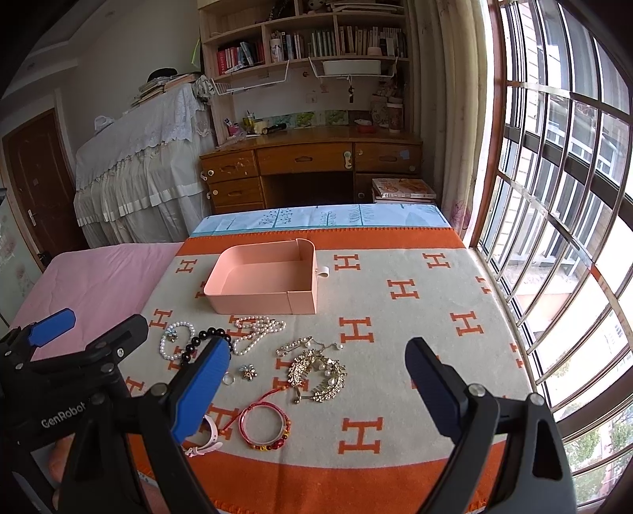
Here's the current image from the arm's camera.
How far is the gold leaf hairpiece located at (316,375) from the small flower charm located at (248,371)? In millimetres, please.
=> ~90mm
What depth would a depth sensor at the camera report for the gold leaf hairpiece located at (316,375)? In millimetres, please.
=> ~287mm
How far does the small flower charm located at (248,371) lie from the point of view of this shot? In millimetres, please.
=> ~290mm
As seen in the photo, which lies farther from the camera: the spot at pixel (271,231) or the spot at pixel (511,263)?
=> the spot at pixel (511,263)
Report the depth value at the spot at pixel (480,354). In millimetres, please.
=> ~271mm
